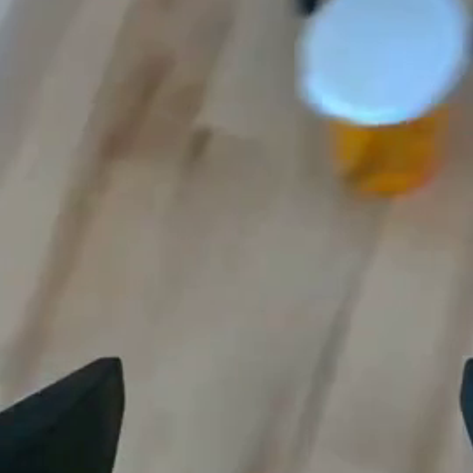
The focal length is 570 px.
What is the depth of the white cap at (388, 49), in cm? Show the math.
Actual size ~ 4.7 cm
Endpoints: (298, 49), (470, 49)
Apparent size = 470 - 298 = 172 px
Distance from the camera = focal length * actual size / apparent size = 570 * 4.7 / 172 = 15.6 cm
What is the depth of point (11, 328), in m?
0.246
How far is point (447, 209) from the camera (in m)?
0.209
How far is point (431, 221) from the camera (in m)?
0.210
